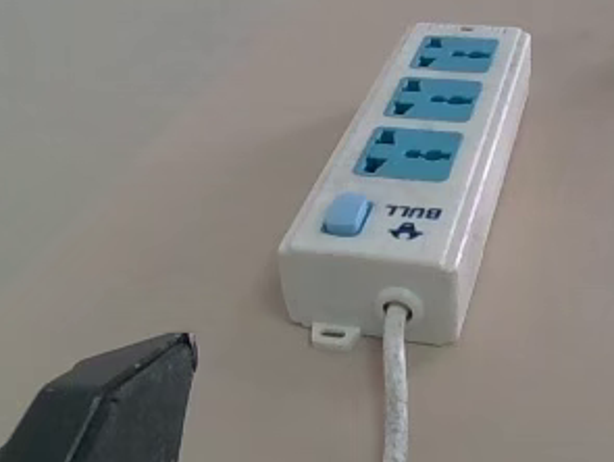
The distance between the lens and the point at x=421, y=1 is 18.7 inches.
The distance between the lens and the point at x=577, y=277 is 10.7 inches.
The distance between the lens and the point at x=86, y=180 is 14.3 inches.
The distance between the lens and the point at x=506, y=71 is 12.5 inches.
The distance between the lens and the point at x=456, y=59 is 13.0 inches.
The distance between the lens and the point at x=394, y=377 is 9.3 inches.
